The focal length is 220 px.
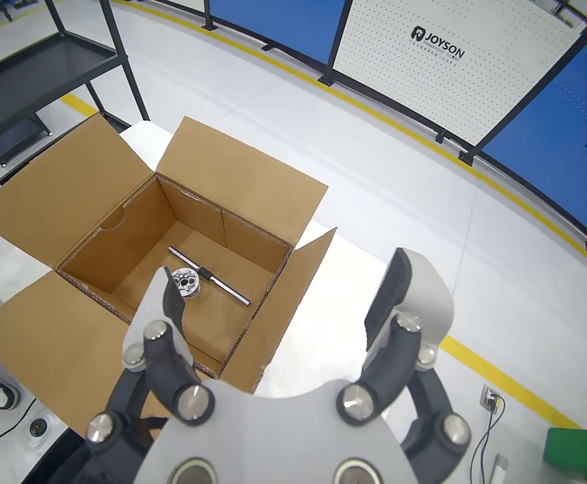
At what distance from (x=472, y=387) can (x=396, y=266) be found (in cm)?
150.7

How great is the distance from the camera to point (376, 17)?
157.0 centimetres

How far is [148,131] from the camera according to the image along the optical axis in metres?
0.66

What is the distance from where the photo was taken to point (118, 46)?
0.62m

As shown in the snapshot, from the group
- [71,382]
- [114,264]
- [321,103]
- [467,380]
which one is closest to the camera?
[71,382]

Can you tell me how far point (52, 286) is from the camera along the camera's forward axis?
298 millimetres

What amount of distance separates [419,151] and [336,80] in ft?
3.63

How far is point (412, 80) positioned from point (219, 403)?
2509mm

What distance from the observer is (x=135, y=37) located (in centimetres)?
204.3

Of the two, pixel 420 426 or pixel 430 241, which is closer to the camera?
pixel 420 426

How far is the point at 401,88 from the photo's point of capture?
6.110 ft

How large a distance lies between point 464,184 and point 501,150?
471mm

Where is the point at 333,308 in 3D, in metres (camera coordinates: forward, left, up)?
(0.510, -0.105, -0.148)

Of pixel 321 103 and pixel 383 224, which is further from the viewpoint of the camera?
pixel 321 103

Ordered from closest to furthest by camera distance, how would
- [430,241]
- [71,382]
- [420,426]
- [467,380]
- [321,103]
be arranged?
[420,426]
[71,382]
[467,380]
[430,241]
[321,103]

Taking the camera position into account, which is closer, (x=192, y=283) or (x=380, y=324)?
(x=380, y=324)

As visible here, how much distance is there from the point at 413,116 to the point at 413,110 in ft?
0.20

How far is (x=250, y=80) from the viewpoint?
1961 millimetres

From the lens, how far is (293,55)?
216.3 cm

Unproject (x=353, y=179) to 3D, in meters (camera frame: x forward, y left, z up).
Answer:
(1.582, -0.479, 0.470)

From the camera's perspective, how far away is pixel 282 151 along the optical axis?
1.60m

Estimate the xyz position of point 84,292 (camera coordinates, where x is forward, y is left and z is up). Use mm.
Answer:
(310, 293, -68)

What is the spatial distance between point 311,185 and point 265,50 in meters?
2.75
